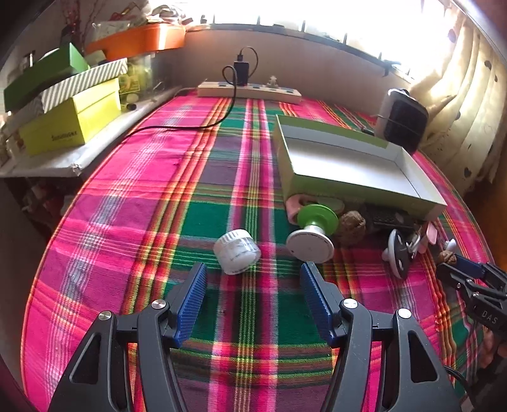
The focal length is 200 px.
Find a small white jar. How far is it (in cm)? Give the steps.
Position in the image: (236, 251)
Edges: (218, 262), (253, 240)
Size in the image = √((253 − 218)² + (262 − 240)²) = 41 px
Real size ≈ 2.5 cm
Depth = focal length × real size / size in the image = 200 × 2.5 / 41 = 12.2 cm
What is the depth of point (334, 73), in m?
0.453
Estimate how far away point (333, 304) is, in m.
0.074
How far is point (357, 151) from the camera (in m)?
0.273
